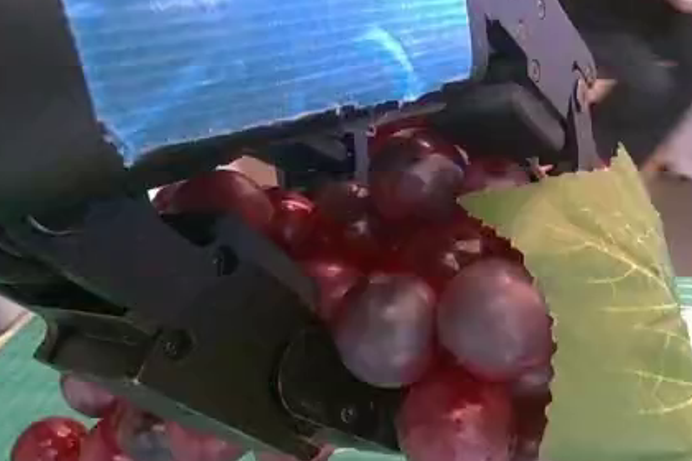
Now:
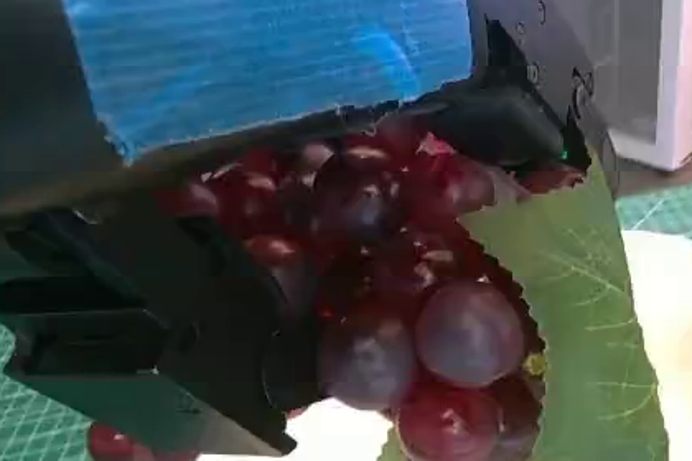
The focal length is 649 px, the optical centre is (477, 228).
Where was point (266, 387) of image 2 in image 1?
on the gripper
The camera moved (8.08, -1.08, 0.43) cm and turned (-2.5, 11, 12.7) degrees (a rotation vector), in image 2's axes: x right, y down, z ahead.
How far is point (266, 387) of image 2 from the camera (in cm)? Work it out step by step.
In image 1: it moves with the camera, so can't triangulate
Depth ~ 9.6 cm
